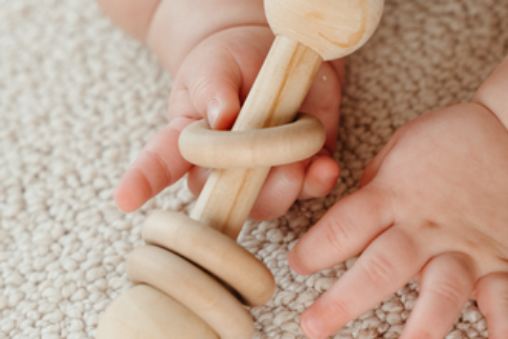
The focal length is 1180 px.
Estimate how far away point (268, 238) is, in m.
0.396
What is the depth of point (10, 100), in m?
0.460
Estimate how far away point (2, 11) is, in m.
0.494
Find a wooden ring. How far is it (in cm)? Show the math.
Position in the image: (251, 144)
Edges: (179, 150), (325, 139)
Apparent size = √((325 − 179)² + (150 − 139)²) = 146 px
Physical size ≈ 4.2 cm
Depth = focal length × physical size ÷ apparent size = 1180 × 4.2 ÷ 146 = 33.9 cm
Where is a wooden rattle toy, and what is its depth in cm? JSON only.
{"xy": [239, 157], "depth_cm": 33.8}
